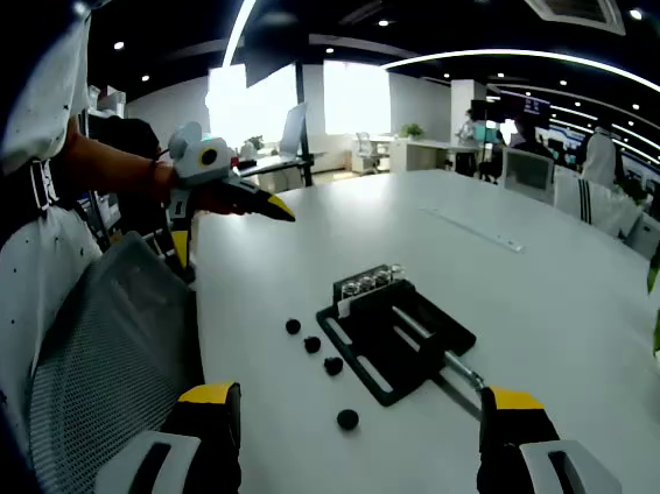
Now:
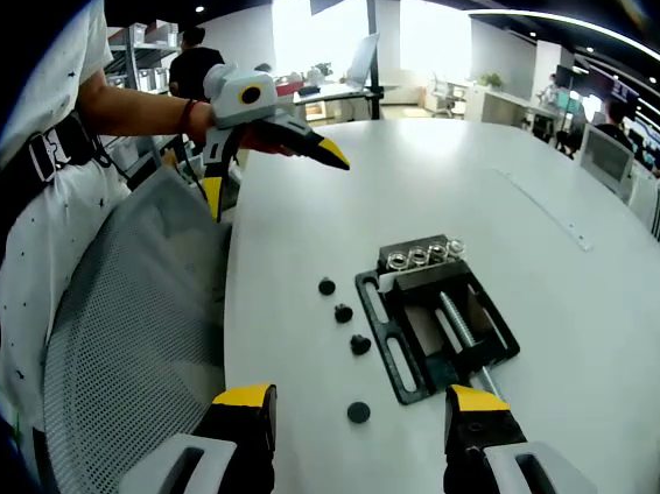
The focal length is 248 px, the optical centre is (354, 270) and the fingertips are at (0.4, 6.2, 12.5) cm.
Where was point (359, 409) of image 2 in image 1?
[347, 416]
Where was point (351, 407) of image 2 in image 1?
[340, 415]
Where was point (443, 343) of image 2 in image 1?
[405, 346]
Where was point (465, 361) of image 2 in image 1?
[429, 358]
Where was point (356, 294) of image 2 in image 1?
[319, 327]
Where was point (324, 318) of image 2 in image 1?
[296, 351]
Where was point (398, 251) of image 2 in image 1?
[349, 281]
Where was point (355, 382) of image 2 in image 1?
[336, 396]
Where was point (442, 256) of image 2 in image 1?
[386, 279]
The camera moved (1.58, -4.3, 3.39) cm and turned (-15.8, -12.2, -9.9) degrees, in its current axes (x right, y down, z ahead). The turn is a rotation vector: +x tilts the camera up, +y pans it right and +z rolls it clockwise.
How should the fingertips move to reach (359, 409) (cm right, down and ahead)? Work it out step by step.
Match in image 1: (347, 416)
Lens distortion: noticeable, but triangulation still works here
With the camera's turn undone = (347, 416) rotated by (15.8, 12.2, 9.9) degrees = (381, 337)
Disparity in y = 337 - 409 = -72 px
Pixels from centre = 337 - 270 = 67 px
Depth = (focal length * move down - pixels from centre * move ahead) / disparity = (248 * (-4.3) - 67 * 3.39) / (-72) = (-1066.4 - 227.13) / (-72) = -1293.53 / (-72) = 18.0 cm
Right of the camera ≈ 0.4 cm
Down from the camera ≈ 11.3 cm
From the fingertips = (right, down, depth) - fingertips = (0.4, 11.3, 18.0) - (0.4, 6.2, 12.5) = (0.0, 5.1, 5.5) cm
Would closing now pinch that exact spot? no
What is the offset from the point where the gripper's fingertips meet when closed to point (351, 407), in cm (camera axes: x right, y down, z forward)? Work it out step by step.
Match in image 1: (340, 415)
Lens distortion: noticeable, but triangulation still works here
With the camera's turn undone = (340, 415) rotated by (15.8, 12.2, 9.9) degrees = (375, 335)
Disparity in y = 335 - 407 = -72 px
Pixels from centre = 335 - 270 = 65 px
Depth = (focal length * move down - pixels from centre * move ahead) / disparity = (248 * (-4.3) - 65 * 3.39) / (-72) = (-1066.4 - 220.35) / (-72) = -1286.75 / (-72) = 17.9 cm
Right of the camera ≈ -0.2 cm
Down from the camera ≈ 11.1 cm
From the fingertips = (right, down, depth) - fingertips = (-0.2, 11.1, 17.9) - (0.4, 6.2, 12.5) = (-0.6, 4.9, 5.4) cm
Would closing now pinch that exact spot? no
